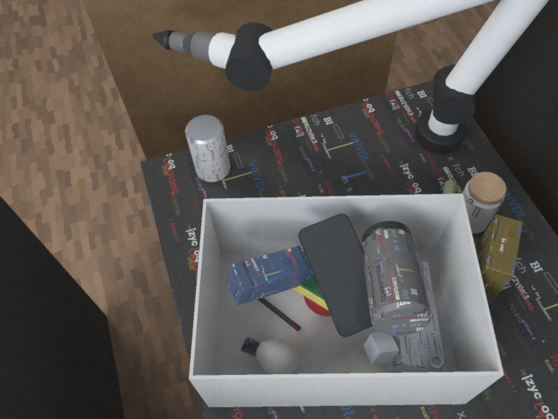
Prompt: The can near (208, 147) vs the phone near (339, 272): is the first one farther from the camera?
Response: Yes.

Prompt: The jar near (395, 280) vs the spot at pixel (190, 131): is the first one farther from the camera?
Response: No.

Prompt: The spot at pixel (280, 293) vs the spot at pixel (418, 87): is the first one farther from the camera?
Response: No.

Prompt: The spot at pixel (463, 110) vs the spot at pixel (483, 344): is the first one farther from the camera?
Response: Yes.

